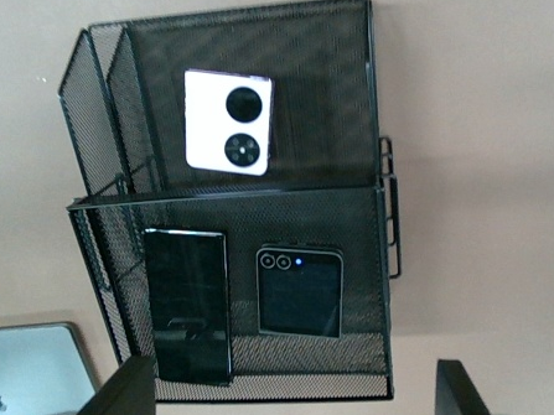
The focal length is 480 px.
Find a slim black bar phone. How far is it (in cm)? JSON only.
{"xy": [187, 305], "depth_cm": 42.1}
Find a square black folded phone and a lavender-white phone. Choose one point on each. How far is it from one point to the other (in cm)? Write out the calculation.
Square black folded phone: at (299, 291), depth ≈ 40.1 cm
Lavender-white phone: at (228, 123), depth ≈ 41.7 cm
Offset in the image plane ≈ 15.6 cm
Depth offset = 41.7 − 40.1 = 1.6 cm
Total distance = √(offset in the image plane² + depth offset²) = √(15.6² + 1.6²) = 15.7 cm
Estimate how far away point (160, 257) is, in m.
0.408
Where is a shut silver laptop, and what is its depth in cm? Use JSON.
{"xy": [1, 399], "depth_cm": 65.8}
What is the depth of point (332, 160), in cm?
50.6
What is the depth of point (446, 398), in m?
0.134
